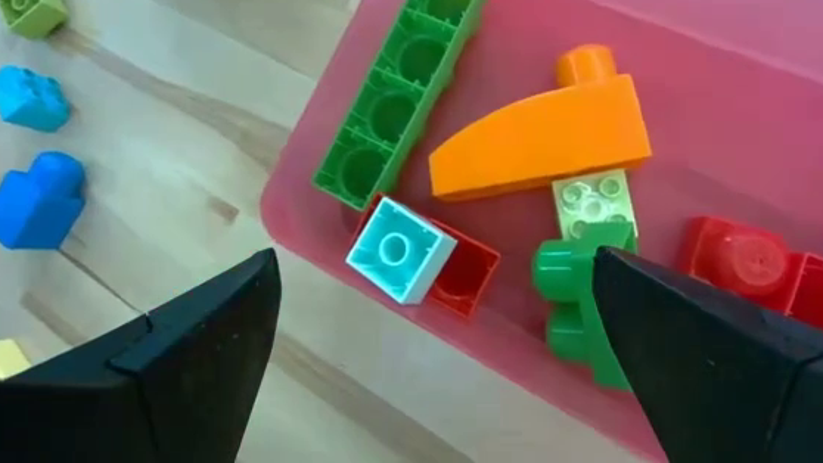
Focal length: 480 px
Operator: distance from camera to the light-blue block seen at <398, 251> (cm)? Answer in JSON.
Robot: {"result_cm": 19.9}
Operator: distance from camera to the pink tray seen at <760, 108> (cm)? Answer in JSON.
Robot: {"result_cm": 22.3}
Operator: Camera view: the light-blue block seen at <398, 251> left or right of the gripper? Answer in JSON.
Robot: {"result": "left"}
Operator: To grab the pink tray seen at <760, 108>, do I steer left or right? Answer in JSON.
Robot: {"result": "right"}
